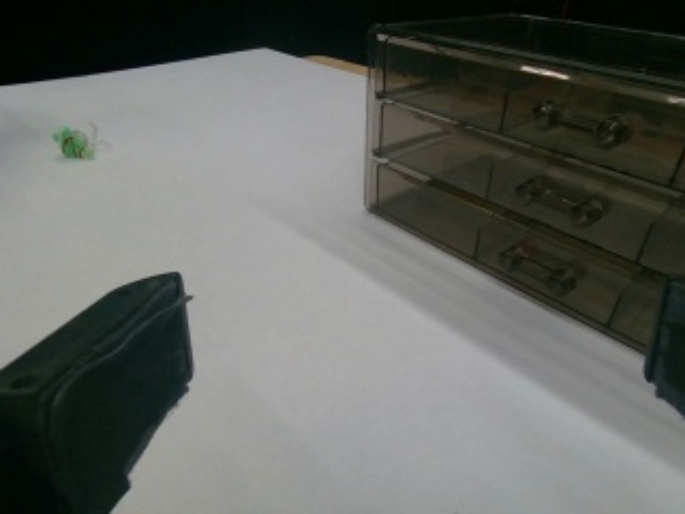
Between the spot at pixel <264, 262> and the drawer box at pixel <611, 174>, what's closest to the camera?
drawer box at pixel <611, 174>

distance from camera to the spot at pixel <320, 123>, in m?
0.425

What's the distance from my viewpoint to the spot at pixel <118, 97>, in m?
0.497

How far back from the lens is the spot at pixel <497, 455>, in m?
0.149

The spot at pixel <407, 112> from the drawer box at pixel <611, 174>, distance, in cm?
10.5

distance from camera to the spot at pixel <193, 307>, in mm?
216

